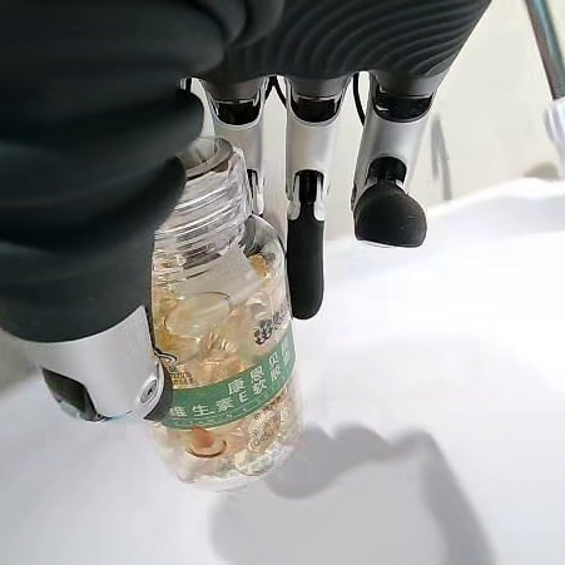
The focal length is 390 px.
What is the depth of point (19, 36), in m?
0.033
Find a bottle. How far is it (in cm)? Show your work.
Position in the image: (232, 425)
Opposite edges: (226, 142), (226, 487)
Apparent span = 487 − 142 = 345 px
Physical span ≈ 10.1 cm
Depth = focal length × physical span / apparent span = 390 × 10.1 / 345 = 11.4 cm
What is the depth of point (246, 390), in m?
0.106
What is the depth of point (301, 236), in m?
0.114
